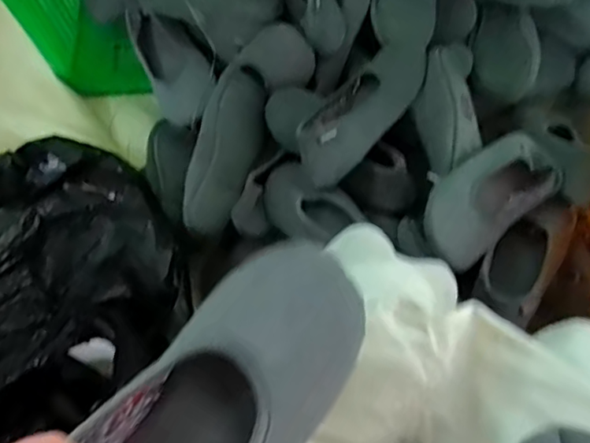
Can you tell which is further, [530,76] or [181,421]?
[530,76]

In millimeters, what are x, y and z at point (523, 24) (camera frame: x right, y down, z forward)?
(357, -309, 909)

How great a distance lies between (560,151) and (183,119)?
1.789ft

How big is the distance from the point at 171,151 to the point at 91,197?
0.149 meters

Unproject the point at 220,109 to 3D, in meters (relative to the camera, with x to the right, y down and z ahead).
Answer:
(-0.102, -0.152, 0.806)

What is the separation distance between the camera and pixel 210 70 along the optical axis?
876mm

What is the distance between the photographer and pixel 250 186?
2.512ft

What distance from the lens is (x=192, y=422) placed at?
336 mm

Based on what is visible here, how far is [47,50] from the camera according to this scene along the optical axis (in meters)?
0.903

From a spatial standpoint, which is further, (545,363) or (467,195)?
(467,195)

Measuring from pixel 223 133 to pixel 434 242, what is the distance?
1.077 feet

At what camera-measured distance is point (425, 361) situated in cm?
41.3

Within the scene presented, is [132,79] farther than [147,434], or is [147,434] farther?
[132,79]

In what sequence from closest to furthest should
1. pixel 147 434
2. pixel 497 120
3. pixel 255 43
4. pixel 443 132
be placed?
pixel 147 434, pixel 443 132, pixel 255 43, pixel 497 120

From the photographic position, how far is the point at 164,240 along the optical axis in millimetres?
768

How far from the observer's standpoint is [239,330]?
12.49 inches

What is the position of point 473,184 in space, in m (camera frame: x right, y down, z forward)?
(0.211, -0.043, 0.689)

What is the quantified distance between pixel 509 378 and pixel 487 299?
24.5 centimetres

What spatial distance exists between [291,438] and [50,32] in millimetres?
789

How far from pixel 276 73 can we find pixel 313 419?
1.977ft

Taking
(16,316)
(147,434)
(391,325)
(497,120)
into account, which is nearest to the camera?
(147,434)

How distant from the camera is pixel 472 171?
70.0cm

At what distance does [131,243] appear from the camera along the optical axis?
0.759m
